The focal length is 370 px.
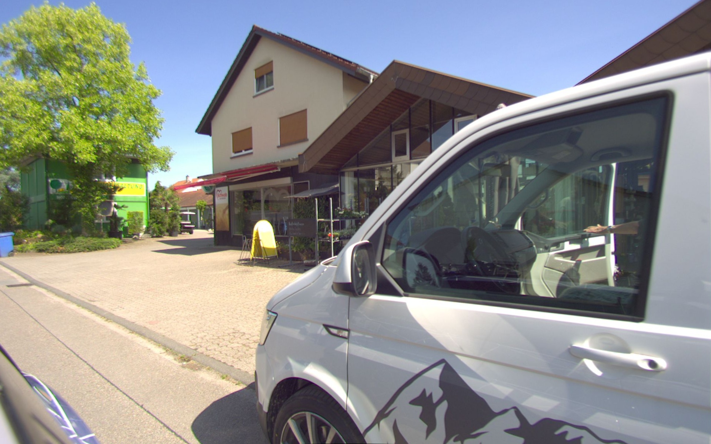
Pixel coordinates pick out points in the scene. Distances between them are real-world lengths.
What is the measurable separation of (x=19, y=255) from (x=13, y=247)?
66cm

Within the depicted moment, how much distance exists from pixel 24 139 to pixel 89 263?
5823 millimetres

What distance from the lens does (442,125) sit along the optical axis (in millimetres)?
1190

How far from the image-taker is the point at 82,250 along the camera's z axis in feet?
61.8

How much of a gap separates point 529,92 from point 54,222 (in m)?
28.7

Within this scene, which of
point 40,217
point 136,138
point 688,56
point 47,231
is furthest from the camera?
point 40,217

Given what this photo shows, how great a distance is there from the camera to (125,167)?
2243 cm

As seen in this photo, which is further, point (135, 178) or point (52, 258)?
point (135, 178)

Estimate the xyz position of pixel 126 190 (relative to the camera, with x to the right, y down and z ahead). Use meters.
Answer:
(-16.22, -2.11, 26.82)

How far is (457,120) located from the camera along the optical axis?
1183mm

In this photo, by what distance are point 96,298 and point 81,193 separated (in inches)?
576

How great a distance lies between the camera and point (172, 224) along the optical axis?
1116 inches

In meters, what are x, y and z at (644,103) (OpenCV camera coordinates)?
(0.81, -0.31, 1.01)

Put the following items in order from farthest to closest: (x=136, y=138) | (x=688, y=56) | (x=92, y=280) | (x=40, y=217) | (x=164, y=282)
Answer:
(x=40, y=217)
(x=136, y=138)
(x=92, y=280)
(x=164, y=282)
(x=688, y=56)

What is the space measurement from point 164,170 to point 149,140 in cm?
283

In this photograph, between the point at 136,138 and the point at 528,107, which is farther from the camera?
the point at 136,138

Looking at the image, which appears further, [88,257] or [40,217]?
[40,217]

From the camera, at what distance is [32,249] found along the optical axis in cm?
1841

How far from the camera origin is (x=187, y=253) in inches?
736

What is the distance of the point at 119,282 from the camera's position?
10129mm

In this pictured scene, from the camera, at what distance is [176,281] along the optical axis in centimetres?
1002

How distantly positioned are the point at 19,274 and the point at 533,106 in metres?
16.1

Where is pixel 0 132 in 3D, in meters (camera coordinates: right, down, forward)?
(-17.75, -4.36, 18.77)
